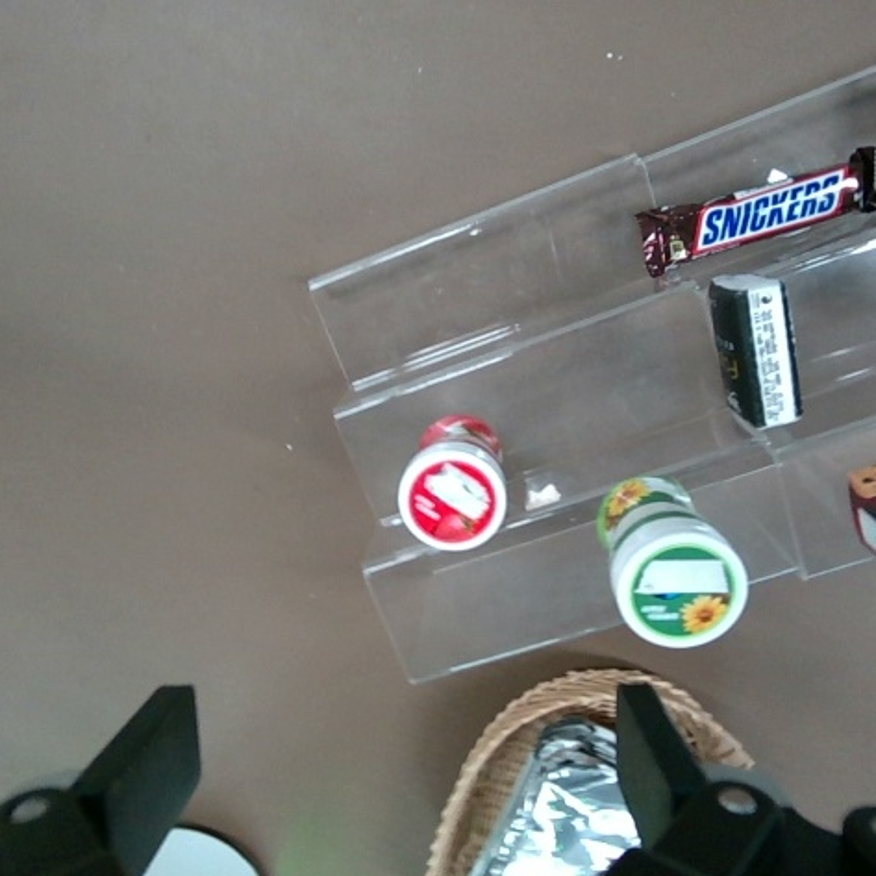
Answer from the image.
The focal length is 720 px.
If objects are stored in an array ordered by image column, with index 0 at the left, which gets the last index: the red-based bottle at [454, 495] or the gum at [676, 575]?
The gum

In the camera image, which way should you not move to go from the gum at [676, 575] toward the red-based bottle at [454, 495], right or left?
Right

